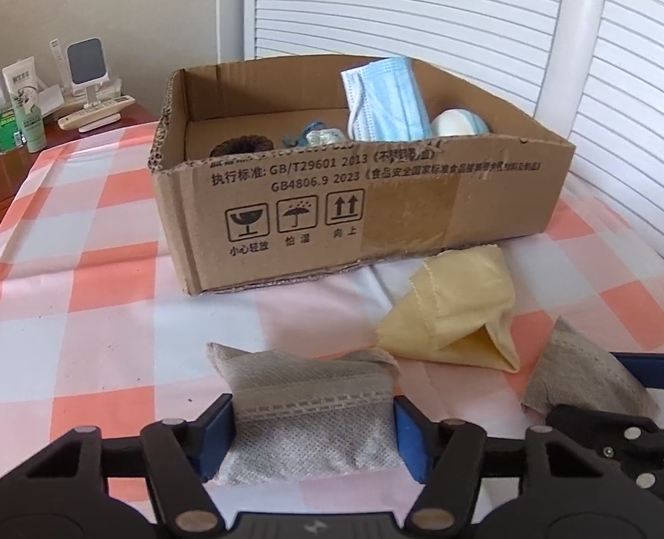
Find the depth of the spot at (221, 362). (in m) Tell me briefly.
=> Estimated at 0.140 m.
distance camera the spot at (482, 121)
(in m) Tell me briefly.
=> Around 0.278 m.
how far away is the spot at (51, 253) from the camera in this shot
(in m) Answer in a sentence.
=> It's roughly 0.219 m from the lens.
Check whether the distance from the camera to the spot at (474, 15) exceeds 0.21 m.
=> yep
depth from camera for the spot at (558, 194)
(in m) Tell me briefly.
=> Looks like 0.239 m.
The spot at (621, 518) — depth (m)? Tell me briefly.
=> 0.046 m or so.
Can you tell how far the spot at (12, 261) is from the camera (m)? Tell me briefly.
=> 0.208 m.
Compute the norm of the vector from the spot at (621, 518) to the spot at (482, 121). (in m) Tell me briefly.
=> 0.287 m
